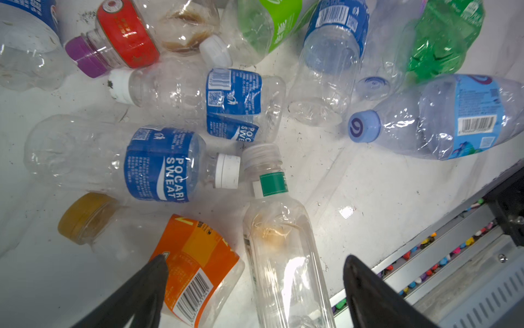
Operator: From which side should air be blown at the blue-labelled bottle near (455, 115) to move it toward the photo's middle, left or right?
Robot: Right.
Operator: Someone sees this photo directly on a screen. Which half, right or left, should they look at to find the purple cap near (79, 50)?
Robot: Left.
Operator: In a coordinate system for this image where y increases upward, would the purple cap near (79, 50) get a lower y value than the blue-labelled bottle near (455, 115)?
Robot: No.
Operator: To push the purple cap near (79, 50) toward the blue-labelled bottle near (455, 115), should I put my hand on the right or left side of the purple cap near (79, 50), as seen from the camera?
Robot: Left.
